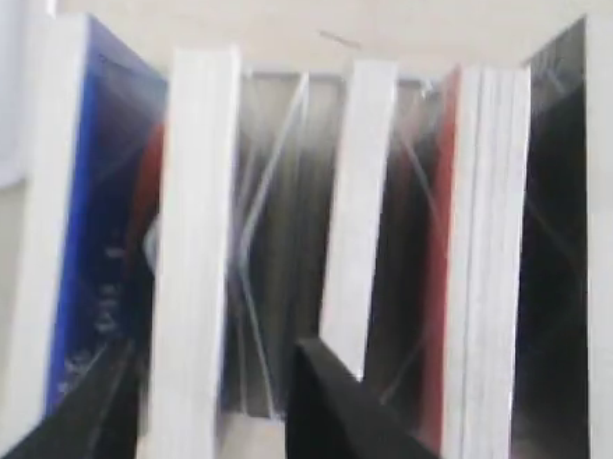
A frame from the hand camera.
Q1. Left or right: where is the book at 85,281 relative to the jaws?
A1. left

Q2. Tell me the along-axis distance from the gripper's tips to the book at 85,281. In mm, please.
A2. 83 mm

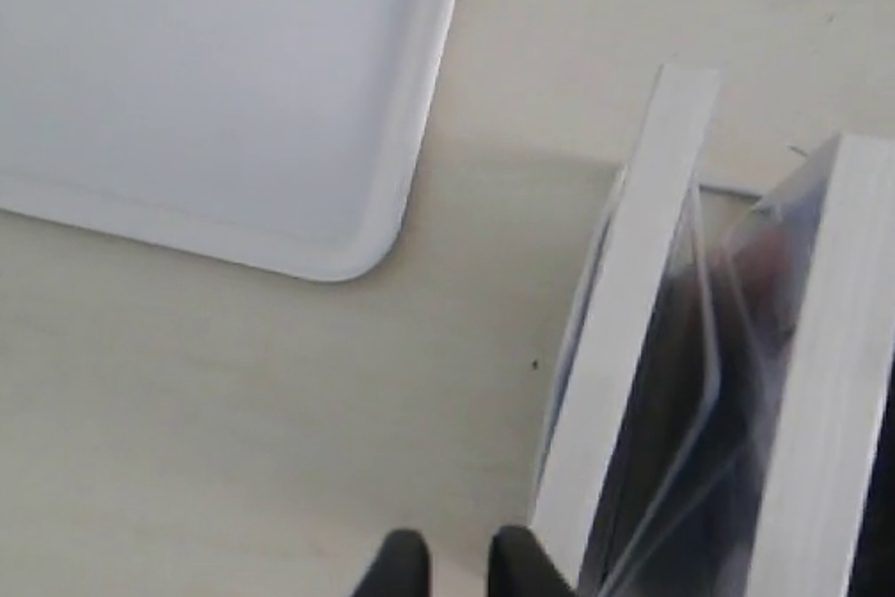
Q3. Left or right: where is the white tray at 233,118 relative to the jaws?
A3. left

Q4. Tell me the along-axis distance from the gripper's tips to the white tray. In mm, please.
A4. 313 mm

